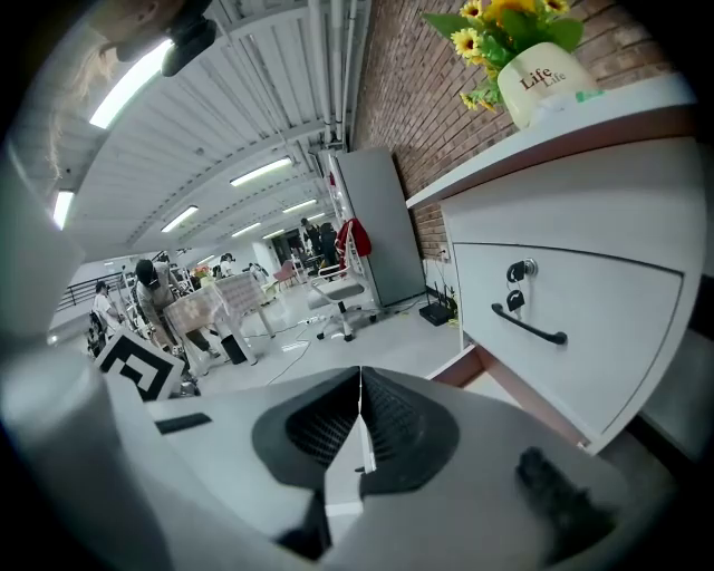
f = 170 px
The depth at the spot at pixel x=464, y=147 is 0.6 metres.
Straight-line distance, the spot at pixel x=464, y=147 to the spot at pixel x=208, y=229: 5.7 metres.
Seen from the camera, the spot at pixel x=241, y=168 lies at a depth of 2.4 metres.
Looking at the spot at pixel x=208, y=229 and the spot at pixel x=250, y=292, the camera sits closer to the spot at pixel x=250, y=292.
Of the pair the spot at pixel x=316, y=209 and the spot at pixel x=376, y=199, the one farther out is the spot at pixel x=316, y=209.
The picture puts the spot at pixel x=359, y=142 at a depth of 2.1 metres.
